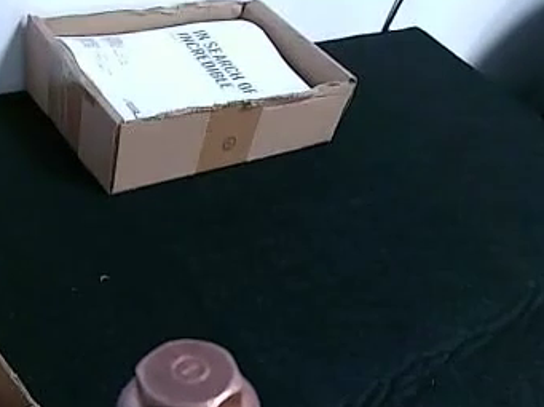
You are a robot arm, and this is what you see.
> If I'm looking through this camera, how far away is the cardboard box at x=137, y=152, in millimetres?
404
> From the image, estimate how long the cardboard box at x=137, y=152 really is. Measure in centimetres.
20
